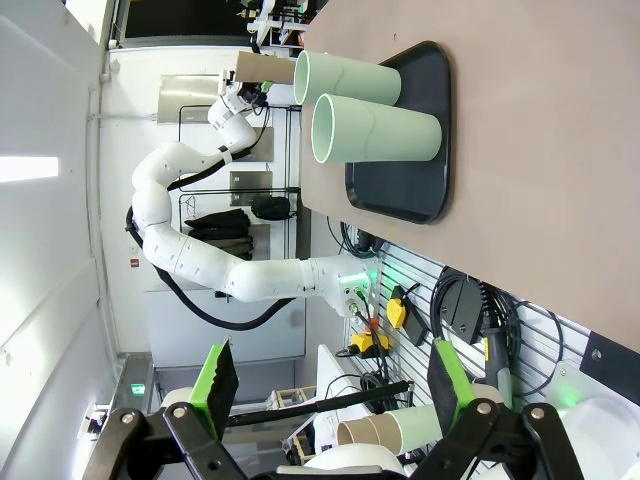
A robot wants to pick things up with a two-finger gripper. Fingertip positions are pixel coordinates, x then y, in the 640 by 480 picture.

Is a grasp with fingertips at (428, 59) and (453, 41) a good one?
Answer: No

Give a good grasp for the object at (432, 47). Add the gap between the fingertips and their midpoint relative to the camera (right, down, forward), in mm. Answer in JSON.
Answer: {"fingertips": [[409, 228], [410, 204]], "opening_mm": 37, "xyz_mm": [135, -50, 543]}

